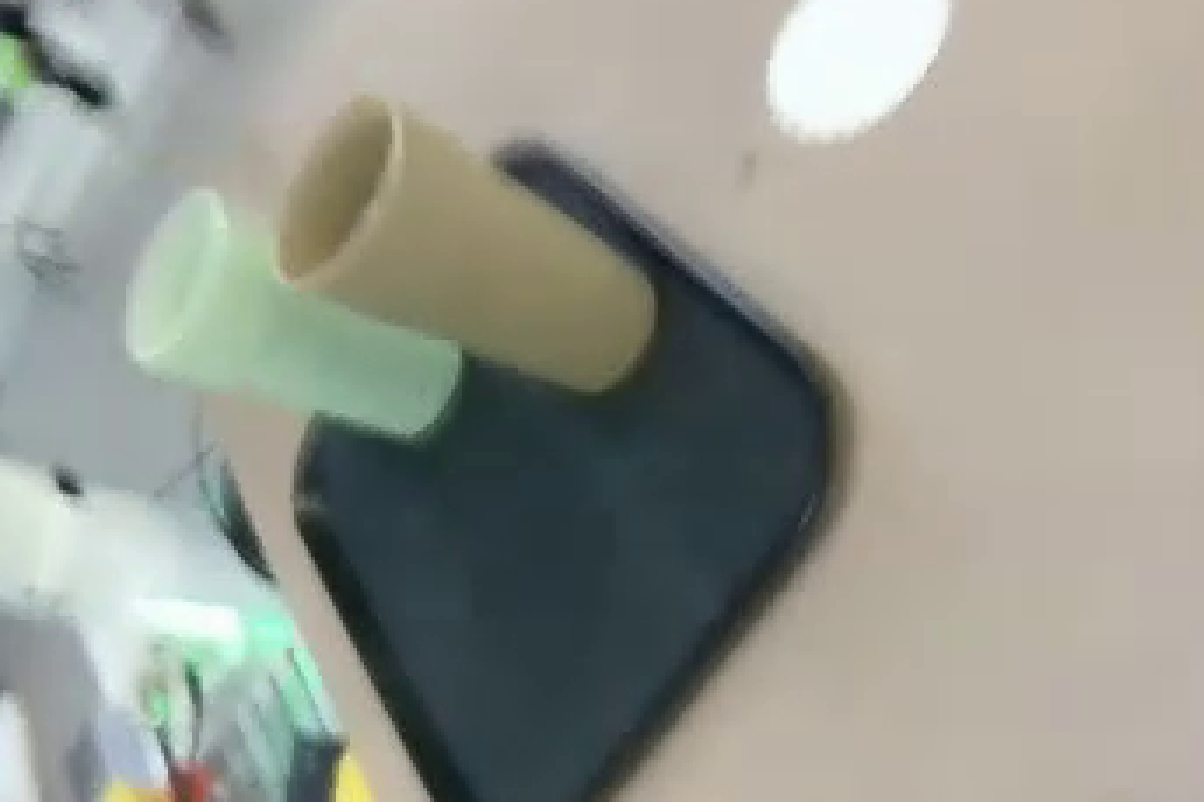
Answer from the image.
Prompt: Width across the brown cup located at (400, 225), please.
Response: 6.9 centimeters.

Prompt: What's the depth to the brown cup located at (400, 225)?
Response: 45.7 centimeters.

Prompt: Find the depth of the mint cup located at (215, 323).
Response: 54.8 centimeters.

Prompt: Sanity check: how long is the brown cup located at (400, 225) really?
Response: 17.0 centimeters.

